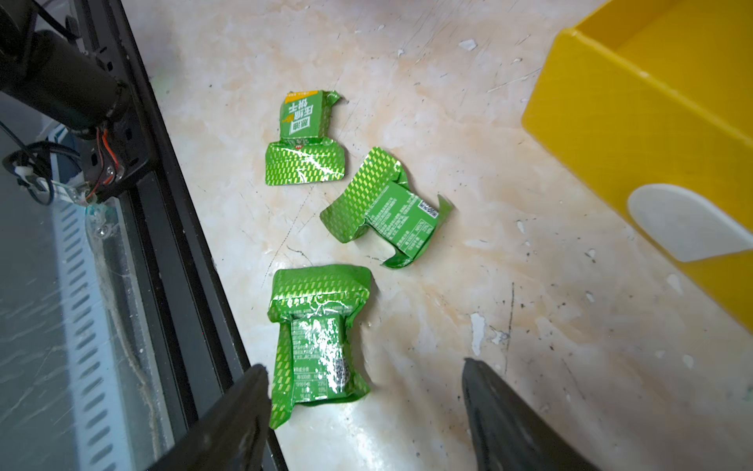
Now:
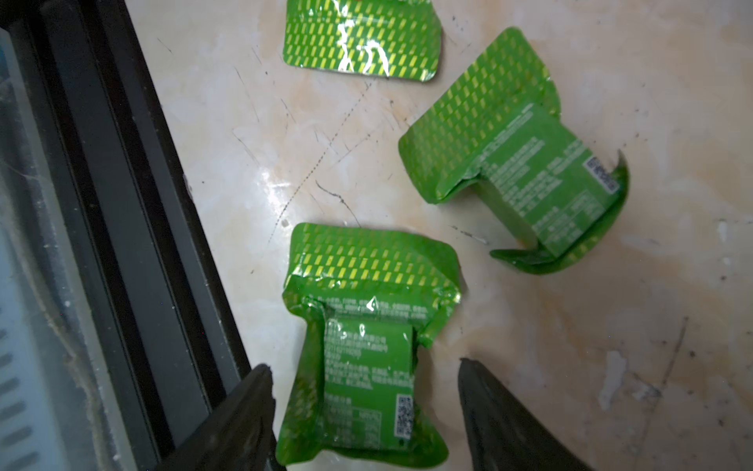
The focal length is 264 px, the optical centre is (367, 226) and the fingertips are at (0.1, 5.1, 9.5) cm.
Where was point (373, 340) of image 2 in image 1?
[319, 327]
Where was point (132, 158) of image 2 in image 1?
[182, 254]
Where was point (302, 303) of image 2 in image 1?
[280, 317]
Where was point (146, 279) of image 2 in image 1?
[189, 325]
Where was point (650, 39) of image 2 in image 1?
[456, 134]
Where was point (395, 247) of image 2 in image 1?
[331, 273]
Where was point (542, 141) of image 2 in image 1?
[395, 199]
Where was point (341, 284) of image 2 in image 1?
[301, 300]
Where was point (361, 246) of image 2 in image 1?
[311, 276]
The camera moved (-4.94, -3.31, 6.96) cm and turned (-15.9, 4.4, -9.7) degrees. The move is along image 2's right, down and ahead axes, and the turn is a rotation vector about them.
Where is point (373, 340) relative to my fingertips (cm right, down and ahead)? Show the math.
Same point in image 1: (319, 327)
Lens distortion: small
Corrected for the turn = (319, 327) rotated by (15.9, -4.4, 9.7) degrees = (291, 240)
Parallax in y = 240 - 340 = -100 px
Pixels from centre = 240 - 226 = 14 px
Depth = (focal length * move down - pixels from centre * move ahead) / parallax = (264 * (-3.31) - 14 * 6.96) / (-100) = (-873.84 - 97.44) / (-100) = -971.28 / (-100) = 9.7 cm
Right of the camera: about 0.2 cm
Down from the camera: about 3.9 cm
From the fingertips = (right, down, depth) - fingertips = (0.2, 3.9, 9.7) - (0.1, 5.1, 9.5) = (0.1, -1.2, 0.2) cm
Between the fingers? maybe
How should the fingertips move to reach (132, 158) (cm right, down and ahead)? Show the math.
Same point in image 1: (182, 254)
Lens distortion: small
Corrected for the turn = (182, 254) rotated by (15.9, -4.4, 9.7) degrees = (149, 143)
Parallax in x = 149 - 132 = 17 px
Pixels from centre = 149 - 367 = -218 px
Depth = (focal length * move right - pixels from centre * move ahead) / parallax = (264 * (-4.94) - (-218) * 6.96) / 17 = (-1304.16 - (-1517.28)) / 17 = 213.12 / 17 = 12.5 cm
Right of the camera: about -11.1 cm
Down from the camera: about -3.0 cm
From the fingertips = (right, down, depth) - fingertips = (-11.1, -3.0, 12.5) - (0.1, 5.1, 9.5) = (-11.2, -8.1, 3.0) cm
Between the fingers? no
